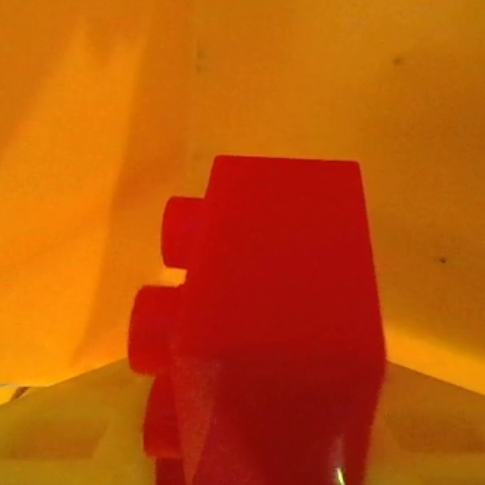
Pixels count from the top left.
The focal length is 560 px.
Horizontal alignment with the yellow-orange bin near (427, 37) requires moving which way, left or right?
right
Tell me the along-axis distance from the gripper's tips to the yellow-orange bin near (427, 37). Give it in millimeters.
about 38 millimeters
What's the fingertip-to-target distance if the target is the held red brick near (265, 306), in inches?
about 1.7 inches
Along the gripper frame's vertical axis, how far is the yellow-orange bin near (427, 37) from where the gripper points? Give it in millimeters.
up by 48 millimeters
